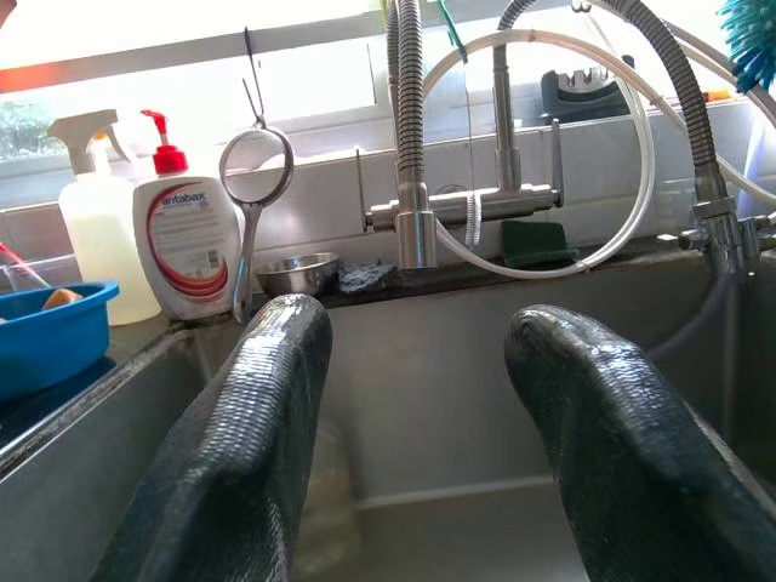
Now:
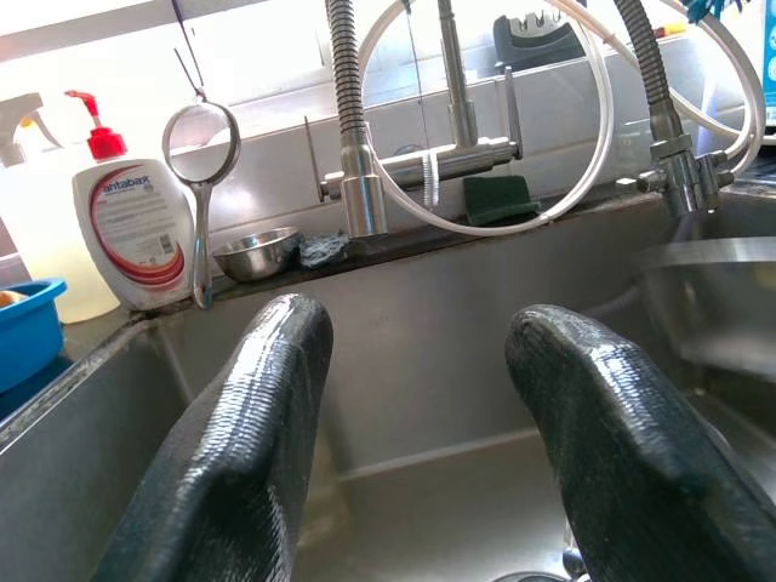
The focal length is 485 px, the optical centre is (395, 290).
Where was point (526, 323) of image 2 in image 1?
on the gripper
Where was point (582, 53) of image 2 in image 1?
[627, 112]
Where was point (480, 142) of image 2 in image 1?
[523, 188]
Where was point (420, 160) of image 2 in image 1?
[464, 200]
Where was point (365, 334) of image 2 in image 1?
[394, 363]
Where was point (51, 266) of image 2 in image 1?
[103, 269]
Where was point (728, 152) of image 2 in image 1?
[771, 217]
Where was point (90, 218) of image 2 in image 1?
[146, 228]
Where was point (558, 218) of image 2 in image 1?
[594, 267]
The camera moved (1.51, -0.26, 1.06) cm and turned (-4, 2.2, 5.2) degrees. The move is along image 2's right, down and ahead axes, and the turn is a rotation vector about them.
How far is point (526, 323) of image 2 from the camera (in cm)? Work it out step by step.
Same point in image 1: it moves with the camera, so can't triangulate
Depth ~ 9.4 cm
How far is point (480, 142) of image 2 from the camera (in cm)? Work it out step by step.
Same point in image 1: (523, 188)
Lens distortion: small
Without the rotation = (523, 188) rotated by (4, -2.2, -5.2) degrees = (494, 143)
Parallax in x = 494 - 480 = 14 px
Pixels from centre = 494 - 395 = 99 px
Depth = (focal length * move right - pixels from centre * move ahead) / parallax = (485 * 1.51 - 99 * 1.06) / 14 = (732.35 - 104.94) / 14 = 627.41 / 14 = 44.8 cm
